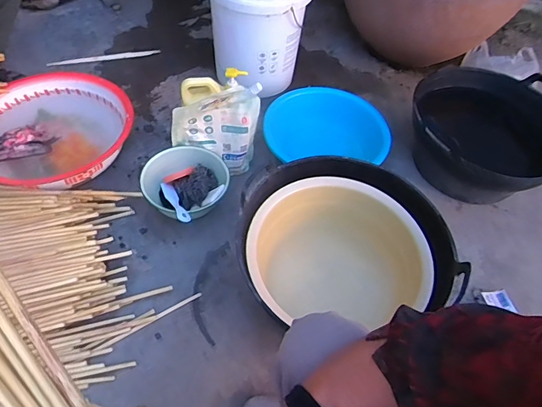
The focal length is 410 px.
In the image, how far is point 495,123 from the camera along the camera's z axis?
0.99m

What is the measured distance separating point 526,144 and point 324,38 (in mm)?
723

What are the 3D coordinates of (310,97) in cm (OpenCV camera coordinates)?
(11.3, -30.3, 114.4)

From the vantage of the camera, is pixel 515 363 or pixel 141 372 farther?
pixel 141 372

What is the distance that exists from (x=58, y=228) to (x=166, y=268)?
0.24 meters

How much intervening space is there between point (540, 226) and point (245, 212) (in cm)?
70.6

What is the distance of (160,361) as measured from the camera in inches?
31.38

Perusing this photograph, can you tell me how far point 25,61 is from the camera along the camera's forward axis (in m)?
1.28

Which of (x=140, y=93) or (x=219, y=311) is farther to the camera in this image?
(x=140, y=93)

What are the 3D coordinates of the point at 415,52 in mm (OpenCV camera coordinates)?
(444, -466, 1220)

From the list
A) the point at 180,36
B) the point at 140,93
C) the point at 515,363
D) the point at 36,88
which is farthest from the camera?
the point at 180,36

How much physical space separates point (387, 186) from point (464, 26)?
59.3 cm

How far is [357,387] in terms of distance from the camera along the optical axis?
37.1 cm

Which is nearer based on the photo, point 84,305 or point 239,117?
point 84,305

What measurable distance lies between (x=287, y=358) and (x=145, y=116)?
0.90 m

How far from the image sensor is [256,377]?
78.2 cm

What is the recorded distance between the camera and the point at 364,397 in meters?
0.37

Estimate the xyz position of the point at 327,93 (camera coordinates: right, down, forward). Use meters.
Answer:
(0.160, -0.311, 1.131)

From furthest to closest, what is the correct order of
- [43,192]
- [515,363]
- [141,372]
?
[43,192]
[141,372]
[515,363]

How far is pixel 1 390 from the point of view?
342mm

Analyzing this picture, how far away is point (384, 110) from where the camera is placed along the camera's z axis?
1.20 m

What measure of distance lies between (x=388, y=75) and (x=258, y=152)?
21.51 inches

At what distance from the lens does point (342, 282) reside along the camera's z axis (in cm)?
91.1
